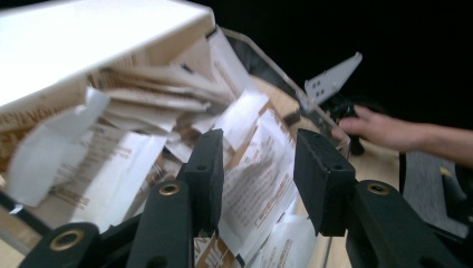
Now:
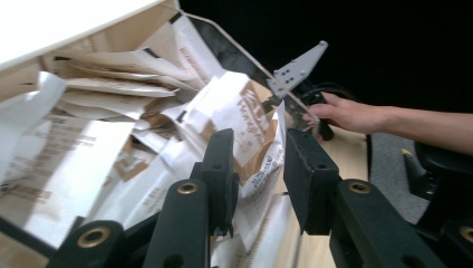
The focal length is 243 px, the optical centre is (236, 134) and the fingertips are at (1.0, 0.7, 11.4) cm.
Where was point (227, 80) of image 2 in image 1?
[254, 95]
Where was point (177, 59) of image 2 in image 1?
[211, 73]
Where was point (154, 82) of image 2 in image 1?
[187, 94]
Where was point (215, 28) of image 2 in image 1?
[249, 44]
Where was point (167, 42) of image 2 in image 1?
[202, 57]
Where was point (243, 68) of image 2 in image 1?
[274, 81]
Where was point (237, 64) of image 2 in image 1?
[267, 77]
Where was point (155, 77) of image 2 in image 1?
[188, 90]
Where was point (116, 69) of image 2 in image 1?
[153, 81]
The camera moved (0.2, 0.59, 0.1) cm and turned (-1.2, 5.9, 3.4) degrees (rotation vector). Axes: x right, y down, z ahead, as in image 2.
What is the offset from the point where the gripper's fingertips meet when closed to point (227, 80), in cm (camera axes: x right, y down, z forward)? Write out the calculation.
Match in image 1: (254, 95)
Lens distortion: small
Corrected for the turn = (254, 95) rotated by (1.2, -5.9, -3.4) degrees = (226, 90)
Shift in y = 90 − 80 = 10 px
Pixels from centre = 90 − 134 = -44 px
Depth = (focal length × move down − pixels from centre × move ahead) ÷ shift = (243 × 0.59 − (-44) × 0.1) ÷ 10 = (143.37 − (-4.4)) ÷ 10 = 147.77 ÷ 10 = 14.8 cm
Right of the camera = (x − centre x) × depth ÷ focal length = (227 − 236) × 14.8 ÷ 243 = -0.5 cm
Down from the camera = (y − centre y) × depth ÷ focal length = (80 − 134) × 14.8 ÷ 243 = -3.3 cm
From the fingertips = (right, down, depth) − fingertips = (-0.5, -3.3, 14.8) − (1.0, 0.7, 11.4) = (-1.5, -4.0, 3.4) cm
Would closing now pinch that exact spot? no
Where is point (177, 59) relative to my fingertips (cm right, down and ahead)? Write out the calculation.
Match in image 1: (211, 73)
Lens distortion: small
Corrected for the turn = (211, 73) rotated by (1.2, -5.9, -3.4) degrees = (181, 69)
Shift in y = 69 − 59 = 10 px
Pixels from centre = 69 − 134 = -65 px
Depth = (focal length × move down − pixels from centre × move ahead) ÷ shift = (243 × 0.59 − (-65) × 0.1) ÷ 10 = (143.37 − (-6.5)) ÷ 10 = 149.87 ÷ 10 = 15.0 cm
Right of the camera = (x − centre x) × depth ÷ focal length = (177 − 236) × 15.0 ÷ 243 = -3.6 cm
Down from the camera = (y − centre y) × depth ÷ focal length = (59 − 134) × 15.0 ÷ 243 = -4.6 cm
From the fingertips = (right, down, depth) − fingertips = (-3.6, -4.6, 15.0) − (1.0, 0.7, 11.4) = (-4.6, -5.3, 3.6) cm
Would closing now pinch that exact spot? no
